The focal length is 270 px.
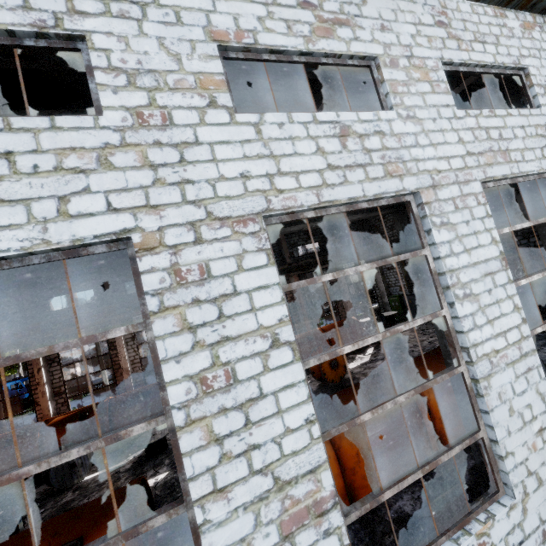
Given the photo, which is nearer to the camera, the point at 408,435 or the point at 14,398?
the point at 408,435

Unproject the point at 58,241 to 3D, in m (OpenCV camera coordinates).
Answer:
(-2.25, -0.34, 2.87)

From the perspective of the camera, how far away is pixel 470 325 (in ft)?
14.9

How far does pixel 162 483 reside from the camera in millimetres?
9773

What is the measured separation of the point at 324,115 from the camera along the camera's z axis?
14.0ft

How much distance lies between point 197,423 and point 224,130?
12.0 feet

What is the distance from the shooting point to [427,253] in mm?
4691

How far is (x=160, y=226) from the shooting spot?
10.6ft

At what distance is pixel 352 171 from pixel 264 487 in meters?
4.41

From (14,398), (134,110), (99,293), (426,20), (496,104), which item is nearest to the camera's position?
(134,110)

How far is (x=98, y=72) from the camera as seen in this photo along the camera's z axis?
3.27m

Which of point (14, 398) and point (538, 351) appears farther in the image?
point (14, 398)

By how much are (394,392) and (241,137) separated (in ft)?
24.7

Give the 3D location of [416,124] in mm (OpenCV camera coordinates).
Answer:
(2575, -2652, 4891)

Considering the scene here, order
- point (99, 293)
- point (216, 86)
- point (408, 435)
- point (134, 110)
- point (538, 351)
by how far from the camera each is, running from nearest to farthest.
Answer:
point (134, 110) → point (216, 86) → point (408, 435) → point (538, 351) → point (99, 293)

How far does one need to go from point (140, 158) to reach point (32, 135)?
3.48 feet

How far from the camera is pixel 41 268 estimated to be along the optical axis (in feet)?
11.3

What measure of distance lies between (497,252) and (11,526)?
45.4ft

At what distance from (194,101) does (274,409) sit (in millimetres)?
4057

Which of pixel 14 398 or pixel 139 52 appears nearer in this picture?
pixel 139 52

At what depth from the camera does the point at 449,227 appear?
4.75 metres

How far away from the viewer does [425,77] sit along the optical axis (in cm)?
517

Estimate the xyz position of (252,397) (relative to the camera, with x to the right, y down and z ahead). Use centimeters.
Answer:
(-25, 148, 325)
